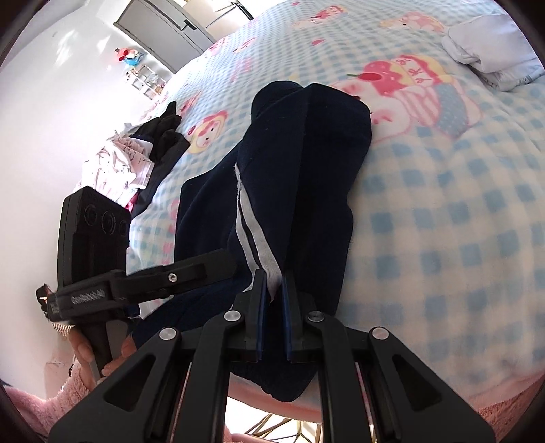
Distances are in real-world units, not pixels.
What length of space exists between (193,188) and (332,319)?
241 mm

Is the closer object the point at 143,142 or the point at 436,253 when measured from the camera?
the point at 436,253

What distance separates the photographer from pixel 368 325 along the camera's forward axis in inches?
4.32

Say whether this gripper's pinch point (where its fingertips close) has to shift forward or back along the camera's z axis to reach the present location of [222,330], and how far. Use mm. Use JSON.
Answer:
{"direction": "back", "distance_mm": 64}

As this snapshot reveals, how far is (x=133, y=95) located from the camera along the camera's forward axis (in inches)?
72.43

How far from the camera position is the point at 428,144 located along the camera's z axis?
0.415 ft

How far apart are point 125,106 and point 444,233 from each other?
9.475 feet

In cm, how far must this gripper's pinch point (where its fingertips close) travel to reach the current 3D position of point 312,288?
2.6

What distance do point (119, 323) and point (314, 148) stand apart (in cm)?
20.1

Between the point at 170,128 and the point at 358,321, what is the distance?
646 mm

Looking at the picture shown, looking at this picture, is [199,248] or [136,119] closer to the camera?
[199,248]

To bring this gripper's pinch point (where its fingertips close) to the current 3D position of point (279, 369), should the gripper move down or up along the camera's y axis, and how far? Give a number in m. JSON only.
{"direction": "down", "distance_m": 0.060}

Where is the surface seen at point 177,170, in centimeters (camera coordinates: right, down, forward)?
(-18.4, -10.0, 37.2)

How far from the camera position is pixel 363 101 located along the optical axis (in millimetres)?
195

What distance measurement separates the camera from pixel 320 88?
0.146m

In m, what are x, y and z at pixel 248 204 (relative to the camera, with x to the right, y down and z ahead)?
(-0.014, -0.011, 0.132)

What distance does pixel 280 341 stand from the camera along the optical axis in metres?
0.113

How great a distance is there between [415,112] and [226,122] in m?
0.314

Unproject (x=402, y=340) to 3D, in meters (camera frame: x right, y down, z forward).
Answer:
(0.080, 0.072, 0.094)

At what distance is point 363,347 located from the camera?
61mm

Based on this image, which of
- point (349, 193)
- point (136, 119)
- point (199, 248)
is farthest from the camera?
point (136, 119)

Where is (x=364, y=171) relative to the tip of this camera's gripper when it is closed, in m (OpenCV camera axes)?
(0.072, -0.076, 0.019)

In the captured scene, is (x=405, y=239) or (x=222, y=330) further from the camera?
(x=405, y=239)

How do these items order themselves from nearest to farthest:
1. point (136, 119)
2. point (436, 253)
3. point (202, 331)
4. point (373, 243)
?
1. point (202, 331)
2. point (436, 253)
3. point (373, 243)
4. point (136, 119)

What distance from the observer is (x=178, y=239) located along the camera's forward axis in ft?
0.758

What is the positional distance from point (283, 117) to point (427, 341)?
17.4 cm

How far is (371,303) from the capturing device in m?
0.114
